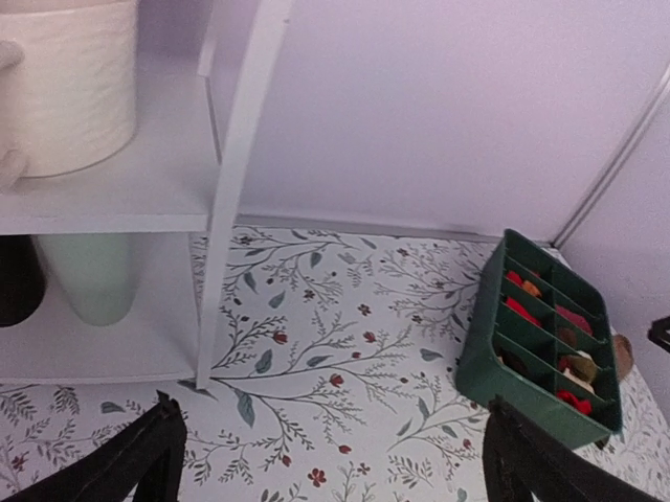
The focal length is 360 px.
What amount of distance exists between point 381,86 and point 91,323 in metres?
0.419

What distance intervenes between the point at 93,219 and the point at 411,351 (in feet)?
1.202

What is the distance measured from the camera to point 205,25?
307 mm

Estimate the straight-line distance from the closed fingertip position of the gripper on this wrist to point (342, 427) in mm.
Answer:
253

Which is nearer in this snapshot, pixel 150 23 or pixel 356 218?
pixel 150 23

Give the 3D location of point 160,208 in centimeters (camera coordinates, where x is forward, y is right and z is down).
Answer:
(15.8, -8.2, -1.8)

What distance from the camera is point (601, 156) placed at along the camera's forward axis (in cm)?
63.8

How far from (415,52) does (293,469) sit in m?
0.475

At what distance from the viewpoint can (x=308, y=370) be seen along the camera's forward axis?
35.0 centimetres

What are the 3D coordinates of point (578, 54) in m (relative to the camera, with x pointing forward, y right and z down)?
(0.436, 0.410, -0.319)

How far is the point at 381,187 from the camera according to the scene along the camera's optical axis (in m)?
0.548

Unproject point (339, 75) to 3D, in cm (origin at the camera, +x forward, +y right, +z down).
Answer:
(39.6, 1.0, -20.5)

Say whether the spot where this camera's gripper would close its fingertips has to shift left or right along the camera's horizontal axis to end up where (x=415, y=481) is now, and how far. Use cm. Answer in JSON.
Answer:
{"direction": "right", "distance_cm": 8.1}

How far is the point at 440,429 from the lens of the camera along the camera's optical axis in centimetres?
34.0

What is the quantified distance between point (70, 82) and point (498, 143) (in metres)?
0.588

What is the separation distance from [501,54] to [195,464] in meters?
0.602

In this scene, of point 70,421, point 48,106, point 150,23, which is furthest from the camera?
point 150,23

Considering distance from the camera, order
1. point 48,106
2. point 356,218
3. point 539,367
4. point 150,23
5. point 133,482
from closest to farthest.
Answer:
1. point 133,482
2. point 48,106
3. point 150,23
4. point 539,367
5. point 356,218

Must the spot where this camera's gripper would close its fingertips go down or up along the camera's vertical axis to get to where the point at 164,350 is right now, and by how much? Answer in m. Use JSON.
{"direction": "down", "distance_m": 0.038}

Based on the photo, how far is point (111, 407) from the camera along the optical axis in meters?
0.252

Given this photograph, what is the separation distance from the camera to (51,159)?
0.137m

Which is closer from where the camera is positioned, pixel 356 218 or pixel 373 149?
pixel 373 149

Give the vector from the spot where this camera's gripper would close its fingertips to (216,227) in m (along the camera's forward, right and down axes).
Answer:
(0.075, -0.057, -0.061)

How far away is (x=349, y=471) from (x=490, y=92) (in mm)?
520

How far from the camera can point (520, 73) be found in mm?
447

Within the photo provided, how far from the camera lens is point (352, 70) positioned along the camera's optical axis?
394 mm

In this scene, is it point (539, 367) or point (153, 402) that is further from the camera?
point (539, 367)
